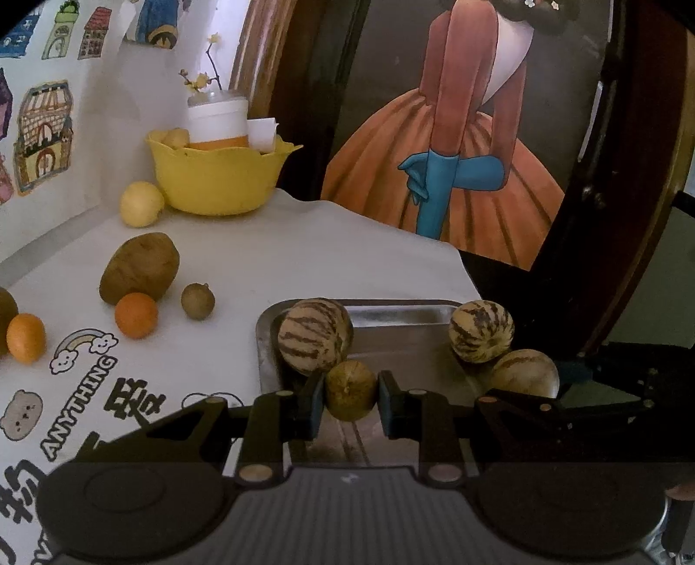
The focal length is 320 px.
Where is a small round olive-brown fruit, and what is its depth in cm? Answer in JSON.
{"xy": [351, 385], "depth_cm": 13.8}
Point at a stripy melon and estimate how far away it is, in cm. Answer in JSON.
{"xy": [481, 328], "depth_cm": 22.9}
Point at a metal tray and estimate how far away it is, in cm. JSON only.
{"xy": [399, 336], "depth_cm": 26.7}
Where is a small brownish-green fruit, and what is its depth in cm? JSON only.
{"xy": [196, 297], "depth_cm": 22.0}
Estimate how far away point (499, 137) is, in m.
0.624
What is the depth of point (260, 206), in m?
0.453
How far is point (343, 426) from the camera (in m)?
0.182
